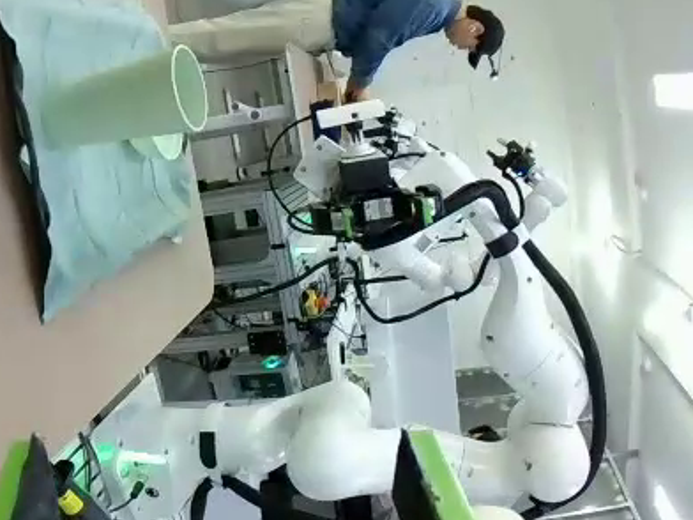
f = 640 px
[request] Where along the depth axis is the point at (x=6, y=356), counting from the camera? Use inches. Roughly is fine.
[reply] 20 inches.
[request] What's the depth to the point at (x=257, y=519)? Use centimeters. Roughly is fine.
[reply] 237 centimeters from the camera.
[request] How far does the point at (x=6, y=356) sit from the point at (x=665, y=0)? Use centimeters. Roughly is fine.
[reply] 360 centimeters
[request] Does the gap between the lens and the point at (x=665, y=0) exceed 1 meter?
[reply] yes
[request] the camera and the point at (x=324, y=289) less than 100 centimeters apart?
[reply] no
